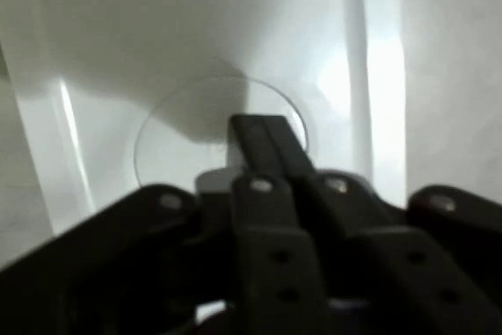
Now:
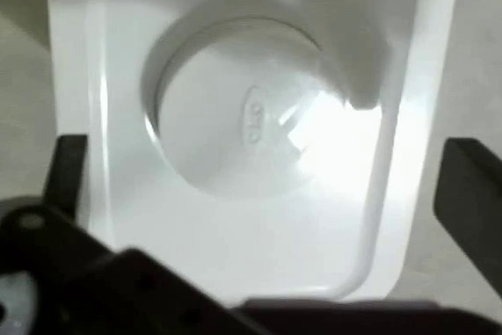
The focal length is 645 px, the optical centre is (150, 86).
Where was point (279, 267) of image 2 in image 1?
hidden
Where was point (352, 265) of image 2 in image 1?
hidden
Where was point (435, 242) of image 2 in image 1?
hidden
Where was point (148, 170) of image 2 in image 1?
hidden
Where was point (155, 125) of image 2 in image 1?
hidden
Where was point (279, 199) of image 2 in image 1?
hidden
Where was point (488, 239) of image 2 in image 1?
on the gripper
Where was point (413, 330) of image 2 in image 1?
on the gripper
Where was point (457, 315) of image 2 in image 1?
on the gripper
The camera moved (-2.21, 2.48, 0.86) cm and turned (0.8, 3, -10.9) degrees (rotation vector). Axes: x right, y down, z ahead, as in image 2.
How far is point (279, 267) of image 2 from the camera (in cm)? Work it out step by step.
Same point in image 1: hidden, so can't triangulate
Depth ≈ 19.7 cm
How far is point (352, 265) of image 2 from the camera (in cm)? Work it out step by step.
Same point in image 1: hidden, so can't triangulate
Depth ≈ 20.0 cm
